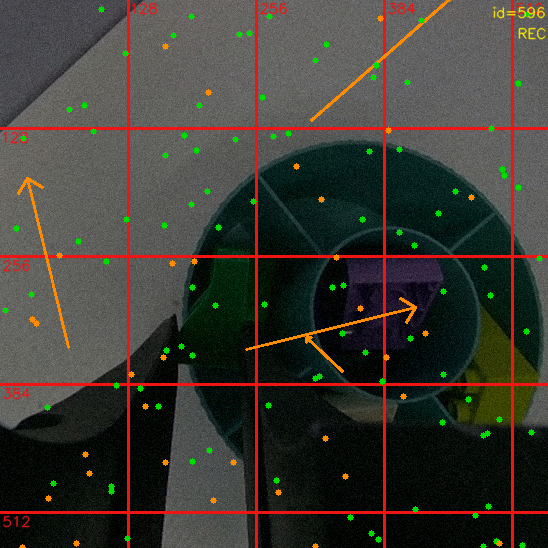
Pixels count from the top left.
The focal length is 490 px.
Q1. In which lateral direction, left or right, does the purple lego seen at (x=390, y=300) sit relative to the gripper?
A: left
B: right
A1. B

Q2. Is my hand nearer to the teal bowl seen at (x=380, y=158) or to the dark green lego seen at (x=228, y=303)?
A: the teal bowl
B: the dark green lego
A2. B

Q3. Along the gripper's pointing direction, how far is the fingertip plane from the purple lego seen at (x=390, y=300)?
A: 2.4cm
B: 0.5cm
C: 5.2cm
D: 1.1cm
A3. A

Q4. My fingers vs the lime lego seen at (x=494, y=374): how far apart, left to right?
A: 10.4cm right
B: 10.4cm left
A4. A

